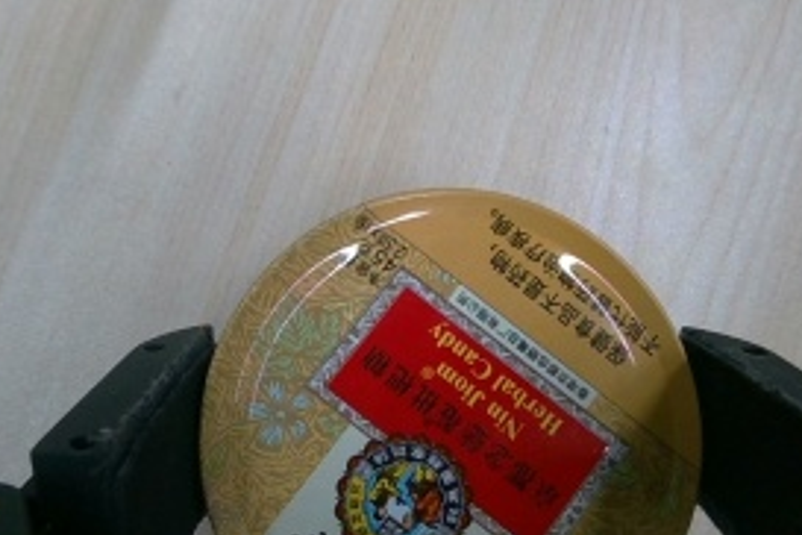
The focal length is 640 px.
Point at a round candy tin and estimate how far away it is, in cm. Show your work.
Location: (450, 413)
Endpoints: (204, 433), (697, 433)
Span in the image = 697 - 204 = 493 px
True span ≈ 6.6 cm
Depth = focal length · true span / span in the image = 640 · 6.6 / 493 = 8.6 cm
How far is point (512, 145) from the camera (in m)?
0.13
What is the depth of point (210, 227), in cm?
12.1
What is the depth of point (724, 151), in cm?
13.3
